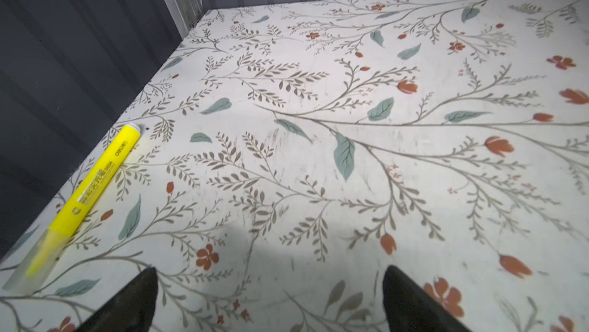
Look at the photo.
is the yellow highlighter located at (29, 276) more right than the gripper fingers Answer: no
In the approach direction, what's the distance between the fingertips and the yellow highlighter? Reply in plain English. Answer: The yellow highlighter: 0.036 m.
